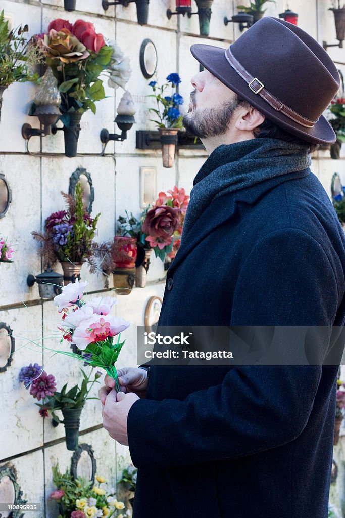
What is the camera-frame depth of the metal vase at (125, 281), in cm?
325.8
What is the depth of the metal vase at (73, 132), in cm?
295.7
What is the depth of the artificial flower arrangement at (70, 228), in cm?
289.1
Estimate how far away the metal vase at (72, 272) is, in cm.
287.5
